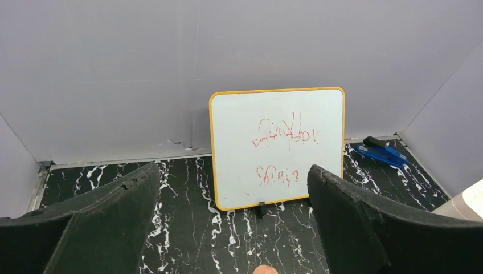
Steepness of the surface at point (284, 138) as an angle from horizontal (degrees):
53
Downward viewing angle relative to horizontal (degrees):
45
